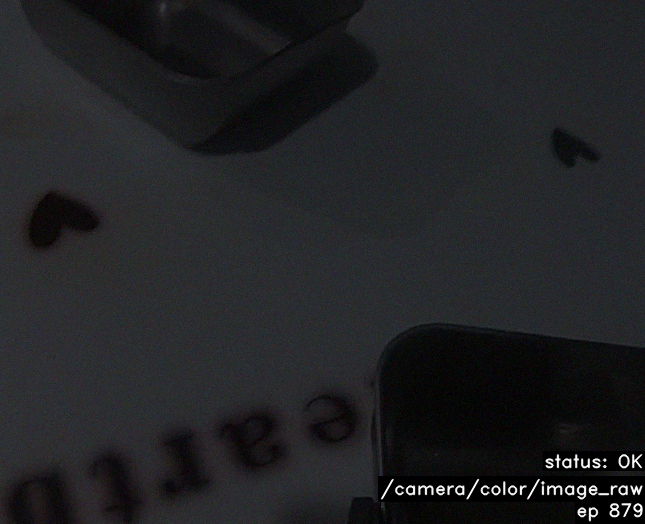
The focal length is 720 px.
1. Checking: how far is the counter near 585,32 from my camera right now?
16.0 inches from the camera.
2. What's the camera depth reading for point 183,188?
That's 10.6 inches.
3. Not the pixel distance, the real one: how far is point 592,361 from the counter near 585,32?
Roughly 10.9 inches in a straight line.
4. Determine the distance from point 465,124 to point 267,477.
I'd say 7.5 inches.
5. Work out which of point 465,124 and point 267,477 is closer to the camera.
Point 267,477 is the nearer one.
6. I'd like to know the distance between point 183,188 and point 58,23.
Roughly 3.7 inches in a straight line.
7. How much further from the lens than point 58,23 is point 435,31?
3.6 inches, approximately.
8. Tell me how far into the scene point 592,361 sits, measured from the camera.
8.1 inches or so.
